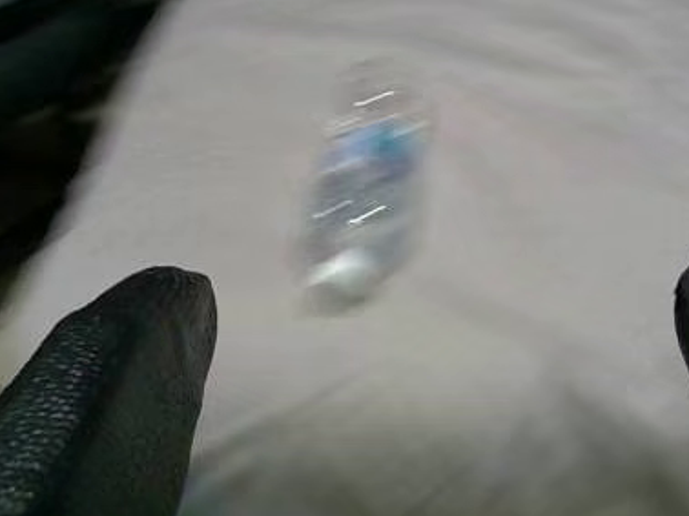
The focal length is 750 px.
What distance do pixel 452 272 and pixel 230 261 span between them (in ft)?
0.465

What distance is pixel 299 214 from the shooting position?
49.7cm

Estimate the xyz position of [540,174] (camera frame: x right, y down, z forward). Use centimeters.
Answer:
(13.2, -5.7, 49.1)

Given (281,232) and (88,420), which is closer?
(88,420)

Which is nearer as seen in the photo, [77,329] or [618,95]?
[77,329]

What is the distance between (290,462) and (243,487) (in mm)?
31

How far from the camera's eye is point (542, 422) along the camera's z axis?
39.2cm

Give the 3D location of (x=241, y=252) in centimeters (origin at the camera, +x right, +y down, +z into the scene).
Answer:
(-6.6, -0.4, 48.4)

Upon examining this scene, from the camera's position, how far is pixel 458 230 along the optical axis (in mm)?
469

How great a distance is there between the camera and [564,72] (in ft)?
1.832

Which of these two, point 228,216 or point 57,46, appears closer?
point 228,216

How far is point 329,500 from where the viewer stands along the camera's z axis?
410 millimetres

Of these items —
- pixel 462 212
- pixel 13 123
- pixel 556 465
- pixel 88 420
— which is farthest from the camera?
pixel 13 123

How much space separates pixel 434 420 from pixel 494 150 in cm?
20.5

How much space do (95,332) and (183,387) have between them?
1.8 cm

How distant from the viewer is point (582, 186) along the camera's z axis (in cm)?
47.8

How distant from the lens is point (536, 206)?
473 mm

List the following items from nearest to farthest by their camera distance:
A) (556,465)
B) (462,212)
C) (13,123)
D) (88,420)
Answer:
(88,420)
(556,465)
(462,212)
(13,123)

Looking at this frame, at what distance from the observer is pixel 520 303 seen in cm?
42.9

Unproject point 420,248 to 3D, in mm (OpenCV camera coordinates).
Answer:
(48, -6, 464)

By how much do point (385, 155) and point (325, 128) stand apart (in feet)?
0.293

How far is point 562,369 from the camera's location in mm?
401
